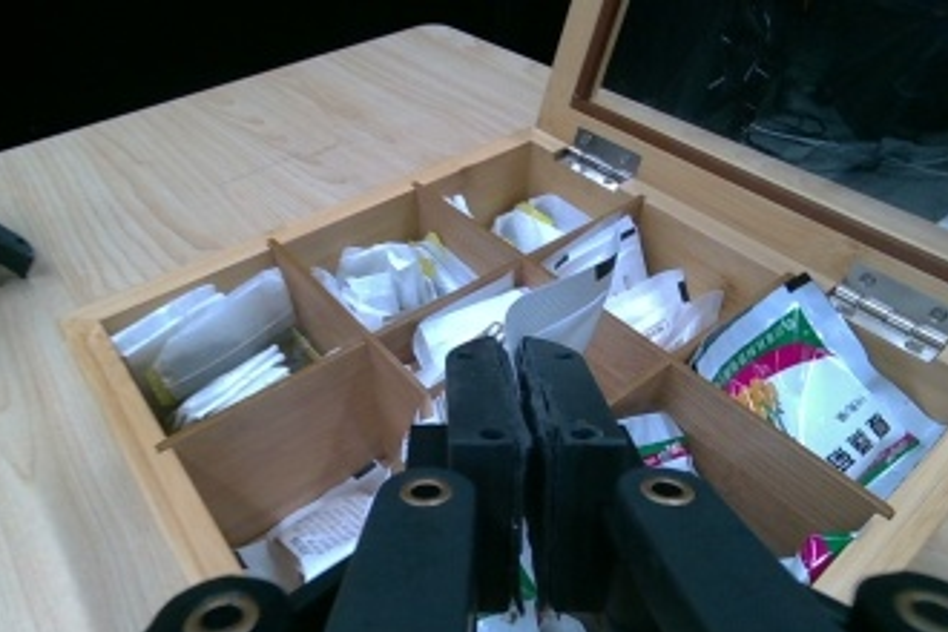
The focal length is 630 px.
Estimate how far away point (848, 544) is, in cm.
15.5
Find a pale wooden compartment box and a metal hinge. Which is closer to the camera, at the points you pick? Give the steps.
Pale wooden compartment box: pixel (745, 222), depth: about 24.7 cm
Metal hinge: pixel (897, 311), depth: about 21.4 cm
Compare the depths: 21.4 < 24.7
Answer: metal hinge
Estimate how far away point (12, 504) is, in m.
0.250
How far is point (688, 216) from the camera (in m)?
0.256
